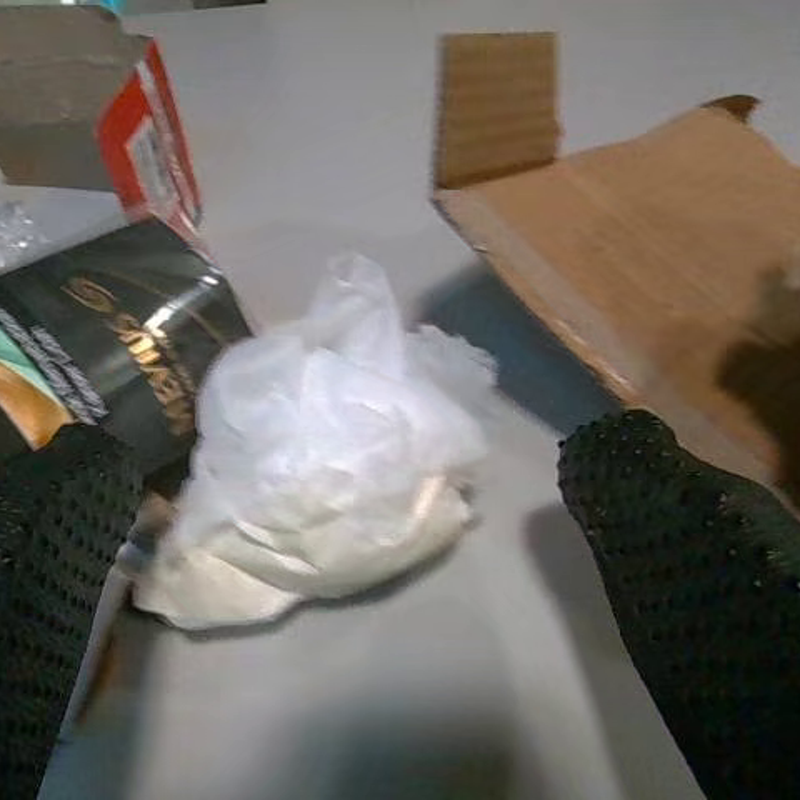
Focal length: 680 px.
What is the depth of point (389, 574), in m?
0.109
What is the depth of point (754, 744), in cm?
6.2
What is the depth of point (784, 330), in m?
0.136
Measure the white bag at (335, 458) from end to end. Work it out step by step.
Physical size ≈ 5.9 cm
Endpoints: (285, 610), (391, 290)
Apparent size = sqrt((391 - 285)^2 + (610 - 290)^2) = 337 px
